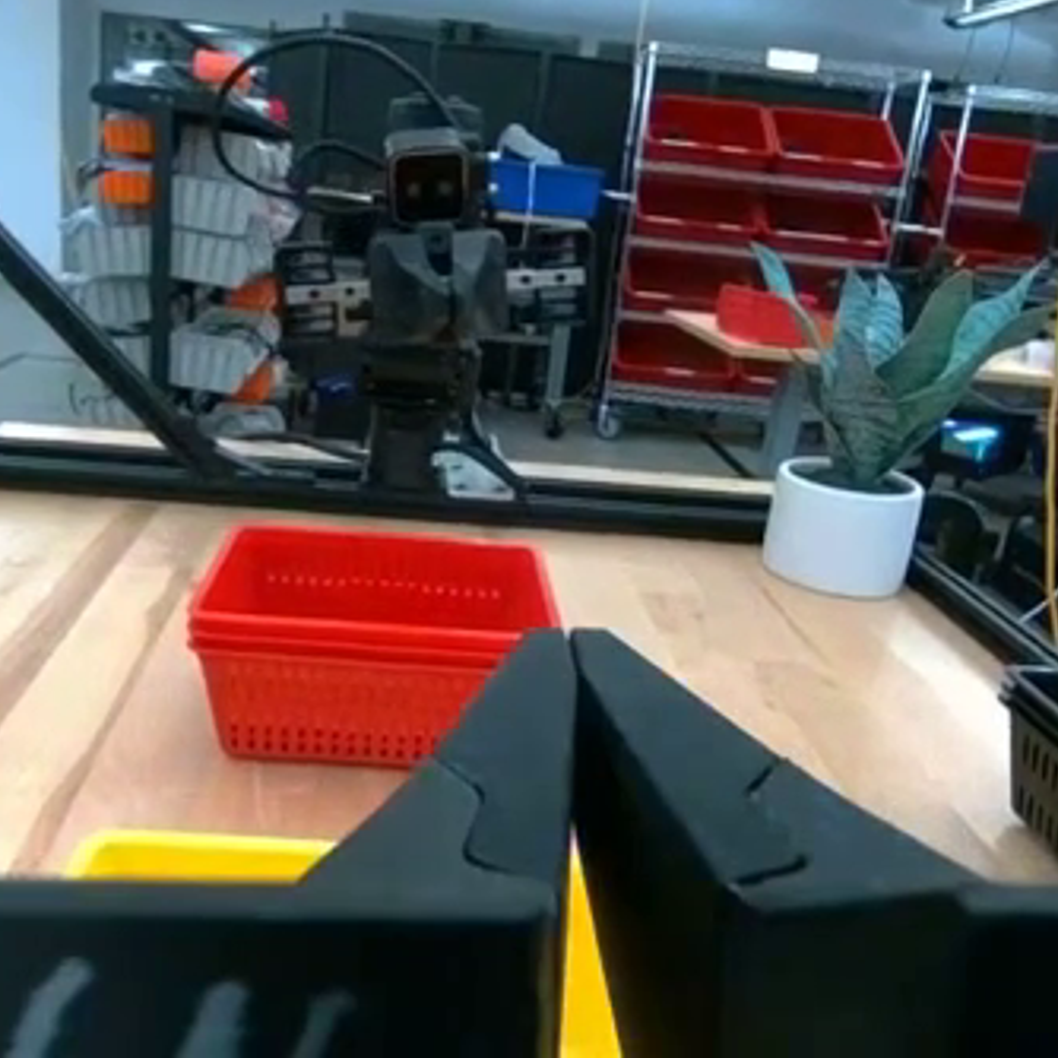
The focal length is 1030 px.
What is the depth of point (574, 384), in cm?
442.2
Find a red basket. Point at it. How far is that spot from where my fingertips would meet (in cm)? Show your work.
Where the fingertips would meet: pixel (561, 673), depth ≈ 10.9 cm
Red basket: pixel (707, 134), depth ≈ 416.0 cm
Ahead = object depth - fingertip depth = 416.0 - 10.9 = 405.1 cm
Right of the fingertips ≈ 98.9 cm
Down from the fingertips ≈ -149.1 cm
Distance = √(ahead² + right² + down²) = √(405.1² + 98.9² + (-149.1)²) = 442.9 cm
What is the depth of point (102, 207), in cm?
256.7
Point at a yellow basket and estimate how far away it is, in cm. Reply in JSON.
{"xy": [112, 850], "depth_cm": 25.7}
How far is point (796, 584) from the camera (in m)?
0.696
